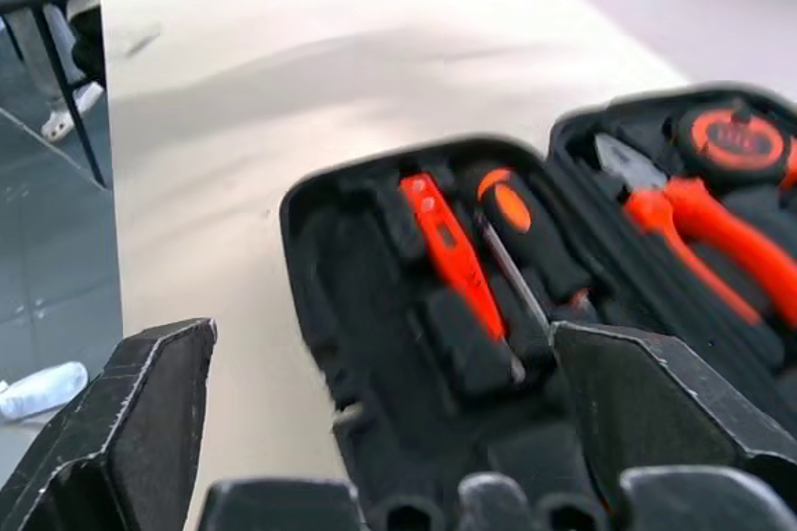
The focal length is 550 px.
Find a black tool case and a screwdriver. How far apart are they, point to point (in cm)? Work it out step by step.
Black tool case: pixel (433, 414), depth ≈ 21.6 cm
Screwdriver: pixel (452, 253), depth ≈ 25.2 cm
Difference across the image ≈ 6.9 cm
Depth difference = 25.2 - 21.6 = 3.6 cm
Distance = √(difference across the image² + depth difference²) = √(6.9² + 3.6²) = 7.8 cm
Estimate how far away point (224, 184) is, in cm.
32.5
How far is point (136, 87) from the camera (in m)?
0.397
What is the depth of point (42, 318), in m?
1.341
